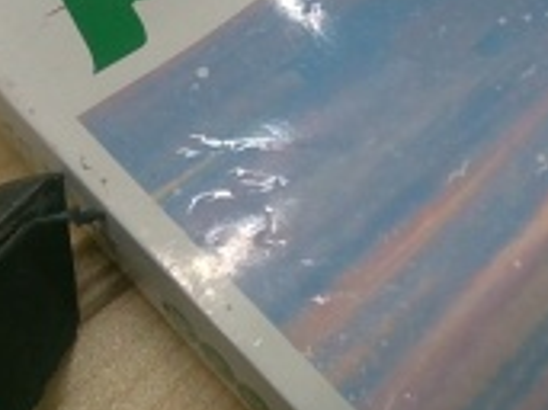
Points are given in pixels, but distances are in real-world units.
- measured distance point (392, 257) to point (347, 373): 0.016 meters
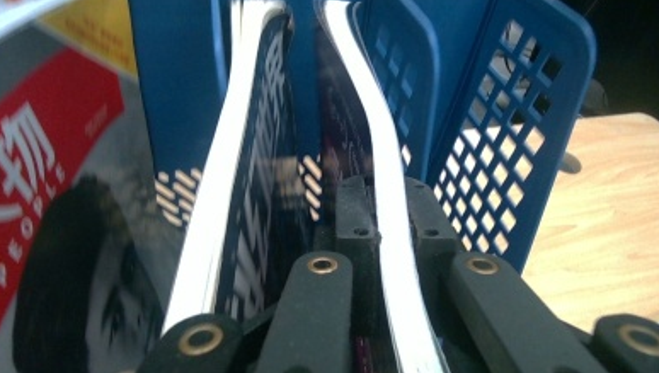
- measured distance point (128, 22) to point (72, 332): 0.143 meters
